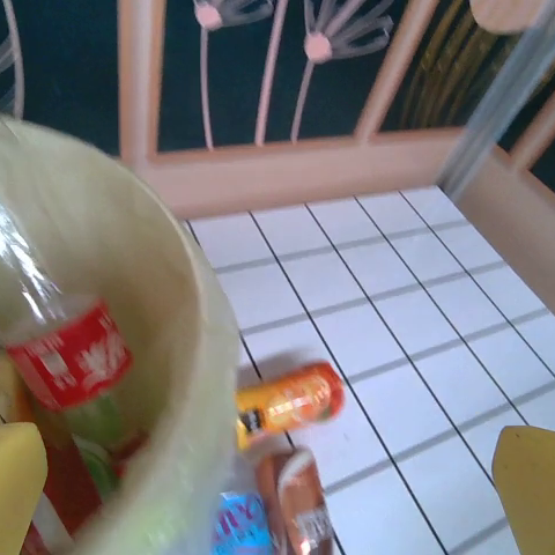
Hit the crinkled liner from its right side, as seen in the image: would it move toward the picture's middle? No
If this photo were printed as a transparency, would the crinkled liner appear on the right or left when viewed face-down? Right
